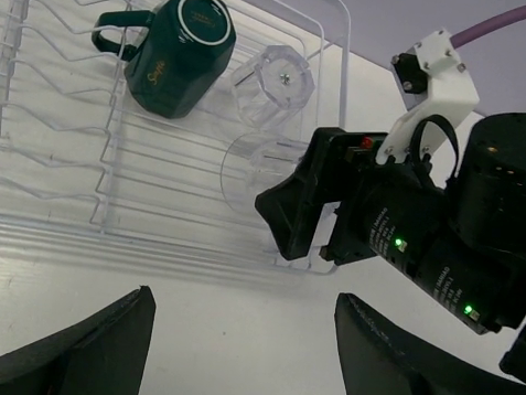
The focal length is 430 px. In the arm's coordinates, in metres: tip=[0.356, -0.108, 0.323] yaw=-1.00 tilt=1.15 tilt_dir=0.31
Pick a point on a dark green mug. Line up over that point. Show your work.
Dark green mug: pixel (180, 57)
Where the gripper would land: (92, 321)
Offset right in the image: about 0.030 m
Offset up in the image: about 0.219 m
Image right, in the arm's axes = (cos(yaw), sin(yaw)) = (cos(-1.00), sin(-1.00)) = (0.540, -0.841)
Image up, in the arm's axes = (-sin(yaw), cos(yaw)) = (0.841, 0.540)
Move = offset right * image right + offset up * image up = 0.030 * (0.540, -0.841) + 0.219 * (0.841, 0.540) = (0.200, 0.093) m
New position = tip + move = (0.356, -0.108) + (0.200, 0.093) = (0.556, -0.015) m
Length of the move = sqrt(0.200^2 + 0.093^2) = 0.221 m
Lined up before the move (within 0.02 m)? 0.221 >= 0.02, so no
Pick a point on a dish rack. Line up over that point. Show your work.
Dish rack: pixel (31, 136)
Where the gripper would land: (92, 321)
Offset right in the image: about -0.072 m
Offset up in the image: about 0.172 m
Image right, in the arm's axes = (cos(yaw), sin(yaw)) = (cos(-1.00), sin(-1.00)) = (0.540, -0.841)
Image up, in the arm's axes = (-sin(yaw), cos(yaw)) = (0.841, 0.540)
Move = offset right * image right + offset up * image up = -0.072 * (0.540, -0.841) + 0.172 * (0.841, 0.540) = (0.106, 0.153) m
New position = tip + move = (0.356, -0.108) + (0.106, 0.153) = (0.462, 0.045) m
Length of the move = sqrt(0.106^2 + 0.153^2) = 0.186 m
Lined up before the move (within 0.02 m)? 0.186 >= 0.02, so no
